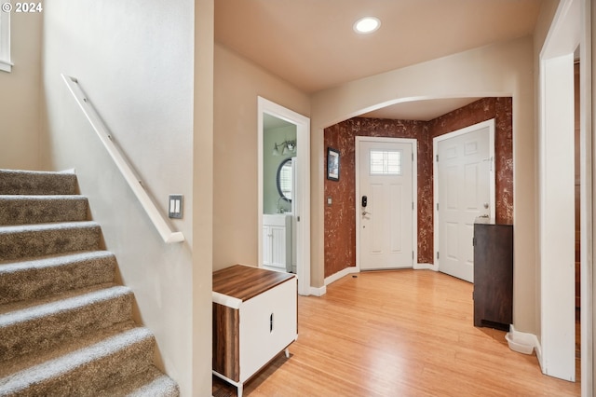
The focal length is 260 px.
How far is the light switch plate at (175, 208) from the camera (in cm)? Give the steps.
Edges: (175, 194), (175, 219)
Actual size ≈ 13.3 cm
Size in pixels = 219 - 194 = 25 px
Depth = focal length × actual size / size in pixels = 260 × 13.3 / 25 = 138.3 cm
